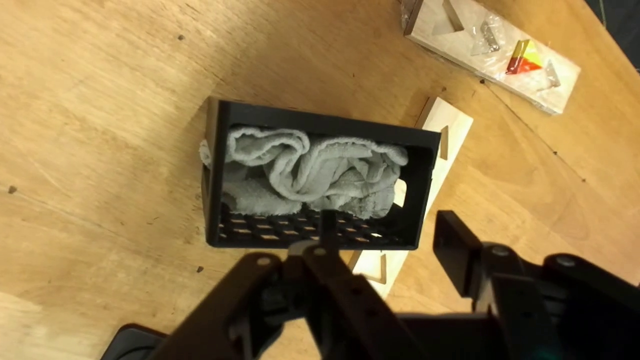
[request] What's the depth to the spot at pixel (550, 123)?
[reply] It's about 430 millimeters away.
[request] What's the depth of the spot at pixel (32, 162) in this frame?
[reply] 274 millimeters.
[request] what is distance of the spot at pixel (441, 317) to the camera
[reply] The spot at pixel (441, 317) sits about 96 millimeters away.
[request] I wonder if the spot at pixel (415, 38) is further away from the camera than the spot at pixel (583, 250).
[reply] No
[request] Distance of the spot at pixel (393, 39) from the lens?
[reply] The camera is 342 millimeters from the spot at pixel (393, 39).
[request] Let me know the depth of the spot at pixel (140, 247).
[reply] About 313 millimeters from the camera.
